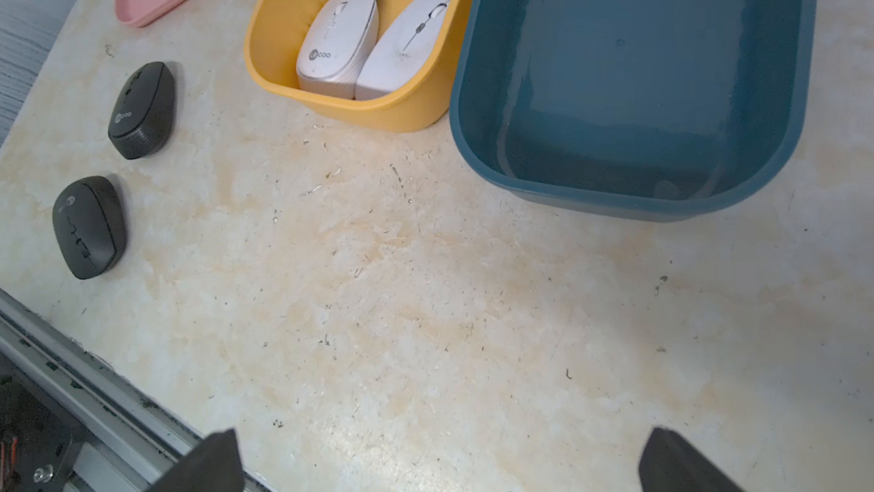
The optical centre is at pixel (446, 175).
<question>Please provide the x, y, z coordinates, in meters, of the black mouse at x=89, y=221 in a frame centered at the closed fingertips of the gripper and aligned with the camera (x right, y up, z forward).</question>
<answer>(-0.310, 0.030, 0.274)</answer>
